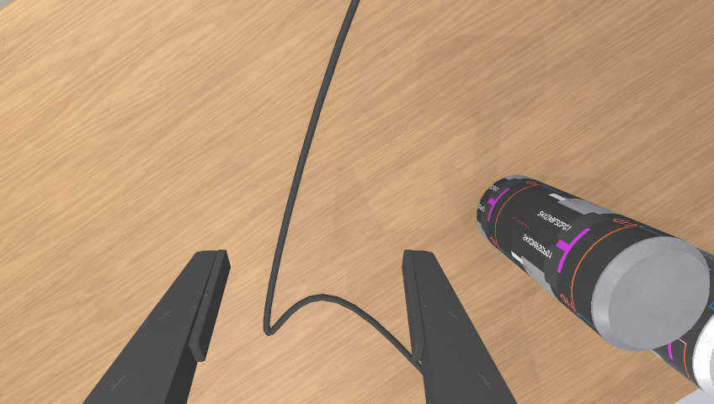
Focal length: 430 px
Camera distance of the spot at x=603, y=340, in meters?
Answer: 0.344 meters
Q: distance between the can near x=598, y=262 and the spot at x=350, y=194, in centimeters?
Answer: 15.4 centimeters
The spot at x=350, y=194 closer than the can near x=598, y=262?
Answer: No
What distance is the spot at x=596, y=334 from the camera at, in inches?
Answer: 13.5 inches
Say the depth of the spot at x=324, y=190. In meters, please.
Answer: 0.285 meters
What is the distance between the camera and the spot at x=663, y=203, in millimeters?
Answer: 318 millimeters
